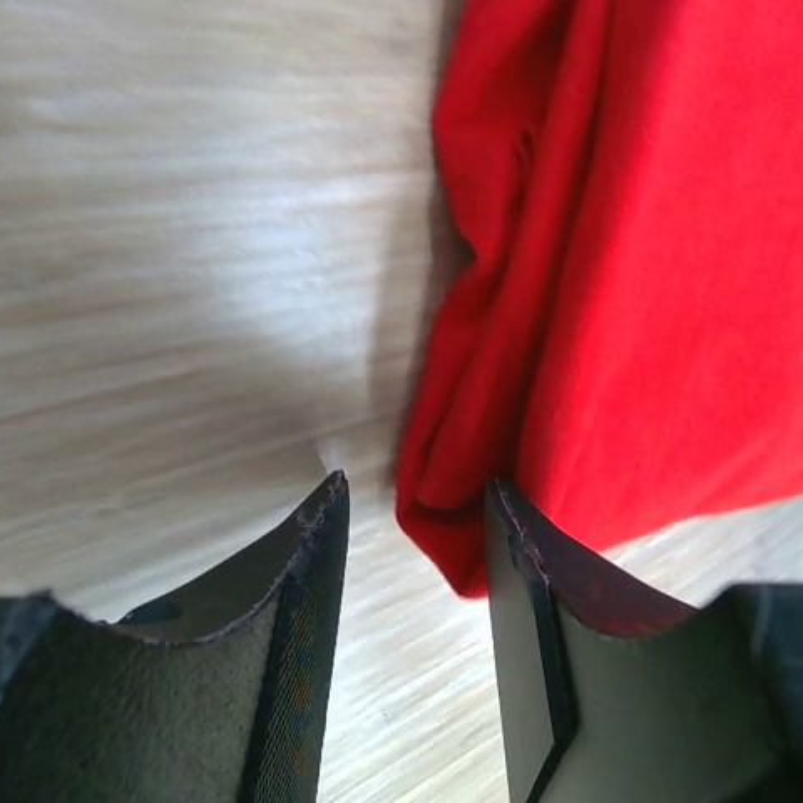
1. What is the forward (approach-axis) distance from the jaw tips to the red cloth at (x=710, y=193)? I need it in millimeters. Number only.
56
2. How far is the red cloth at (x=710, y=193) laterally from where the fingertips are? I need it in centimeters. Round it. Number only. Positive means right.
+7
